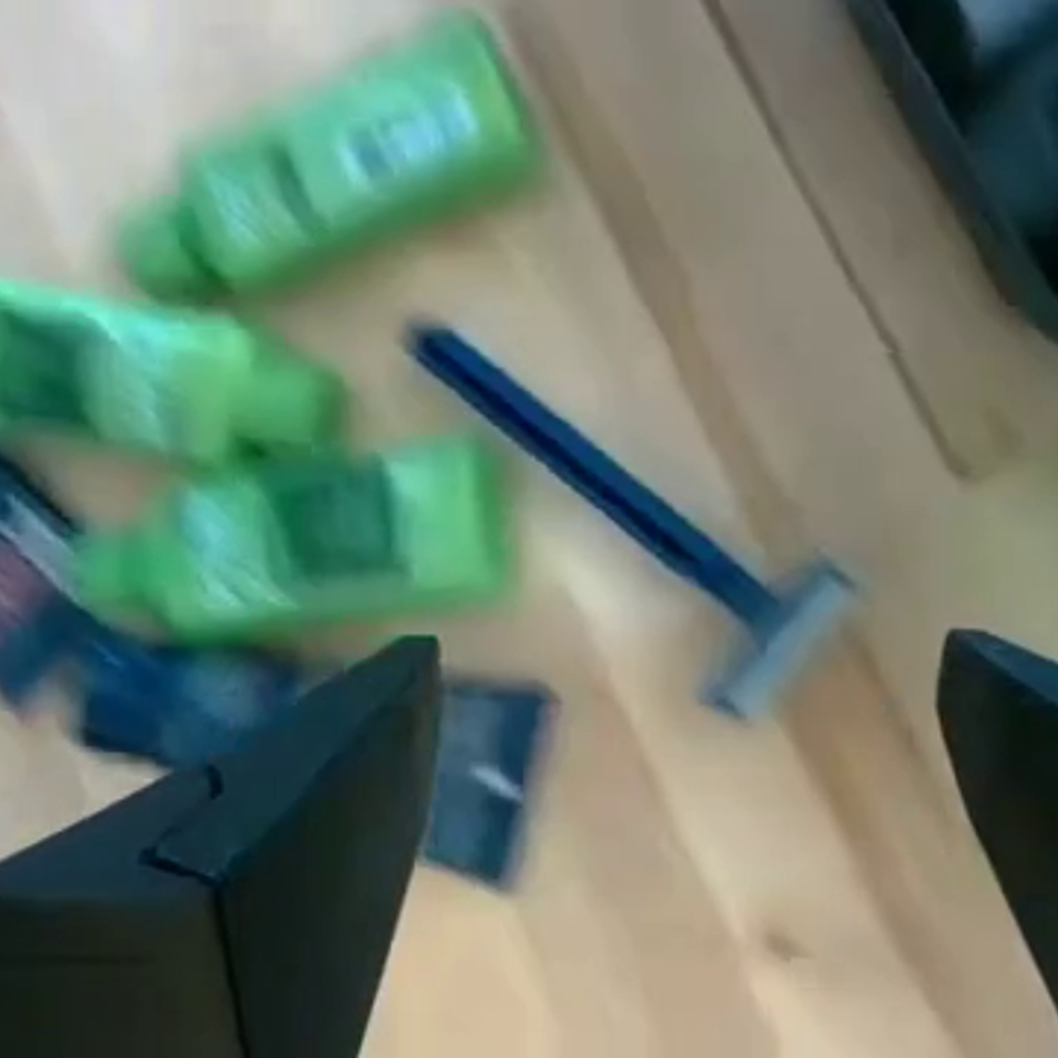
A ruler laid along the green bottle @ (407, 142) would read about 9.9 centimeters.
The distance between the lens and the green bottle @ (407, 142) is 20.6 centimeters.
